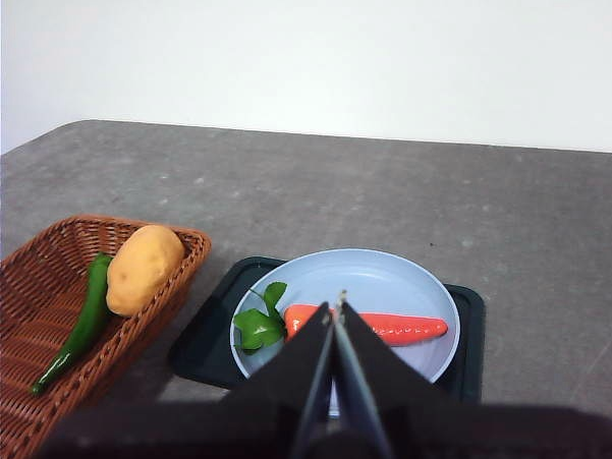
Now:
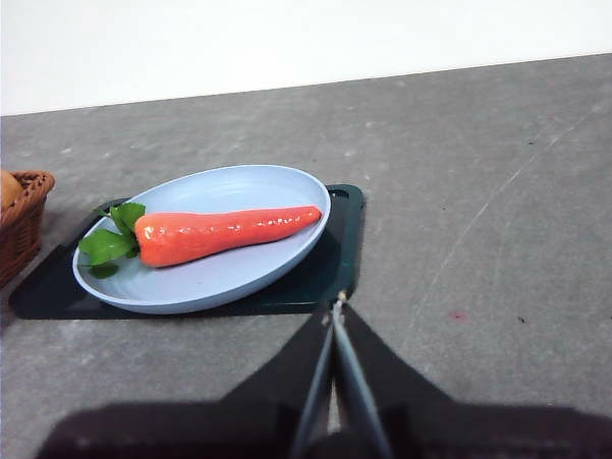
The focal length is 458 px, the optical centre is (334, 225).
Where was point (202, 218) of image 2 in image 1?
hidden
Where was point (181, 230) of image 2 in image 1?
hidden
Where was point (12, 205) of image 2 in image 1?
[181, 270]
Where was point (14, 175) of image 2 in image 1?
[176, 232]
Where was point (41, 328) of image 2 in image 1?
[197, 390]
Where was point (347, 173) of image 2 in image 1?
[465, 269]
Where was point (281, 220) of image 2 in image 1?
[412, 329]
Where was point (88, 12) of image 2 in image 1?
[230, 47]
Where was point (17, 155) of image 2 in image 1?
[155, 176]
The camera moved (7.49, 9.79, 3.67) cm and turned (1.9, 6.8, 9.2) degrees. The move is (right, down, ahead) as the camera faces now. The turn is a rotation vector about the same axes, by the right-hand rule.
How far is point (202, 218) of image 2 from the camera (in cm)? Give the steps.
Match in image 1: hidden, so can't triangulate
Estimated depth ≈ 35.1 cm
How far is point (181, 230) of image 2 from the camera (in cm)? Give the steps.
Match in image 1: hidden, so can't triangulate
Estimated depth ≈ 34.0 cm
